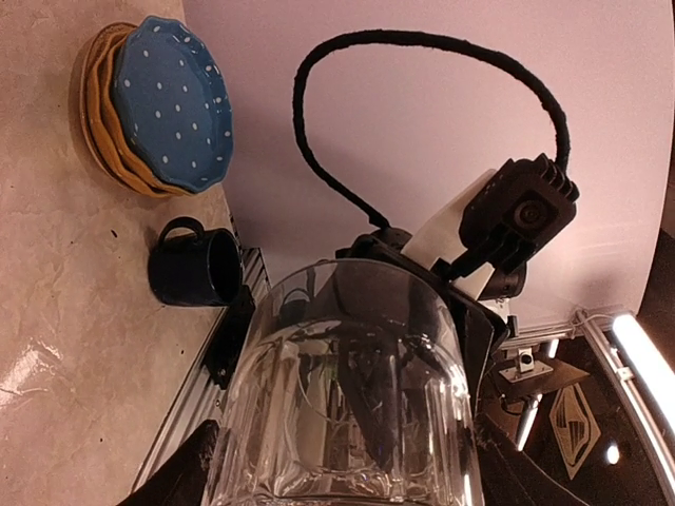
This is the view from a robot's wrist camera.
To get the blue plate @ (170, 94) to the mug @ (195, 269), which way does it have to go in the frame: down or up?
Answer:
down
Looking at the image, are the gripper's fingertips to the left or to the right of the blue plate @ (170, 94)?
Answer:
right
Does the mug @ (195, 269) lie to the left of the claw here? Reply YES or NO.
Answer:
YES
